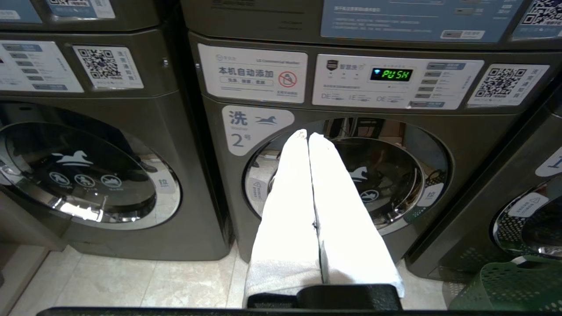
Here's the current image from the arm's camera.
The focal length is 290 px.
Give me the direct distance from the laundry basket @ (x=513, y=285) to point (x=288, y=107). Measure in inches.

Around 43.5 inches.

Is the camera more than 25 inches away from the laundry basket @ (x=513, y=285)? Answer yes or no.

Yes.

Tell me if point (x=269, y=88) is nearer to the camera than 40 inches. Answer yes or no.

Yes.

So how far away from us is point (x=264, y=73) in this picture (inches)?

Around 20.3 inches.

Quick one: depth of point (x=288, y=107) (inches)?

Around 22.4 inches.

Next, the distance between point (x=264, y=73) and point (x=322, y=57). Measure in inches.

Around 4.1 inches.

